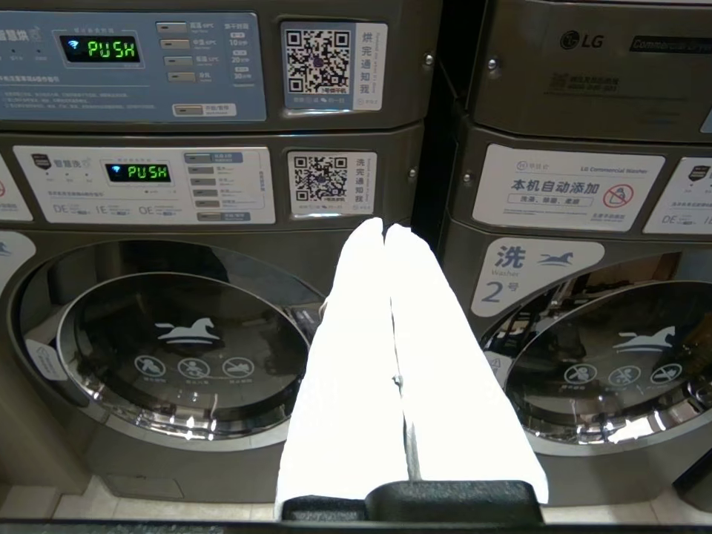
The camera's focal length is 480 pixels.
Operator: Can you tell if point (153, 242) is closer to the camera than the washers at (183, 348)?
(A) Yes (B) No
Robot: A
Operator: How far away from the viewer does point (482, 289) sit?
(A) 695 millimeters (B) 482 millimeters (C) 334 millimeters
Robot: A
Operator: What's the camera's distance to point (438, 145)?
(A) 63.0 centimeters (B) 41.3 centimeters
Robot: A
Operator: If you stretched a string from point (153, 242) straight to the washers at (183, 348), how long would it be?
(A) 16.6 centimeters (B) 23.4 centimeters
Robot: B
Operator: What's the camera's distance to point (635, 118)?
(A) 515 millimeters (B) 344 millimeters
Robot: A
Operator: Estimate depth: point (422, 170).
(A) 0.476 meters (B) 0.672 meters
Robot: B
